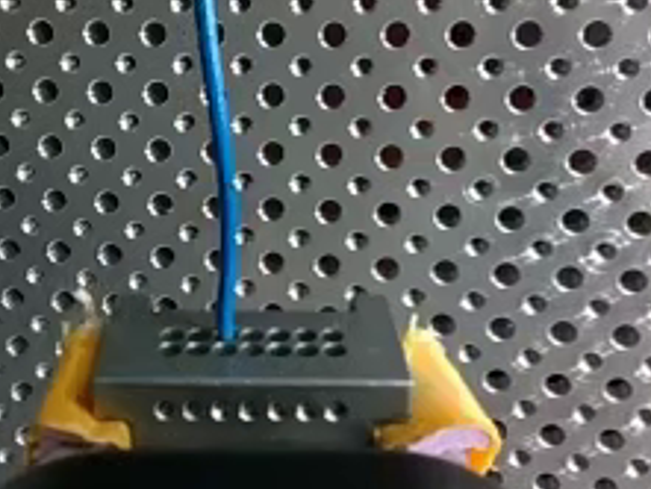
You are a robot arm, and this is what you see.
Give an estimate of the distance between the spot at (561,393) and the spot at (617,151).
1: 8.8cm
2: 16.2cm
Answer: 1: 8.8cm
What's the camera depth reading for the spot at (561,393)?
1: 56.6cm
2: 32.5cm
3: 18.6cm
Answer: 2: 32.5cm
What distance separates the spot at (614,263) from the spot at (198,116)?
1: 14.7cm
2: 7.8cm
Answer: 1: 14.7cm
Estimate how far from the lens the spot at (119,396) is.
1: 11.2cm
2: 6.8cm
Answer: 1: 11.2cm
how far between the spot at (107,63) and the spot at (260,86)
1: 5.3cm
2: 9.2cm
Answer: 1: 5.3cm
